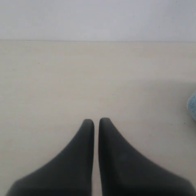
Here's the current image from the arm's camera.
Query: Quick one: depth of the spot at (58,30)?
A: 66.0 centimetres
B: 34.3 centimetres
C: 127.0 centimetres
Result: A
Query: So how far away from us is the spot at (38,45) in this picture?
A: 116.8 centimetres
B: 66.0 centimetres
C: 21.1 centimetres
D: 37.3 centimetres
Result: B
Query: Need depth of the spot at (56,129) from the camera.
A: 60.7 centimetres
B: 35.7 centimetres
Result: B
